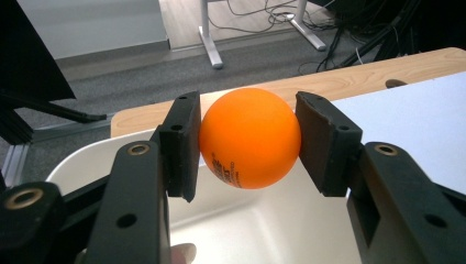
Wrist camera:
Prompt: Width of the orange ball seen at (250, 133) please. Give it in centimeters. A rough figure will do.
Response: ~5 cm.

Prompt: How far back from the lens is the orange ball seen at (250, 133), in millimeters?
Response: ~97 mm.

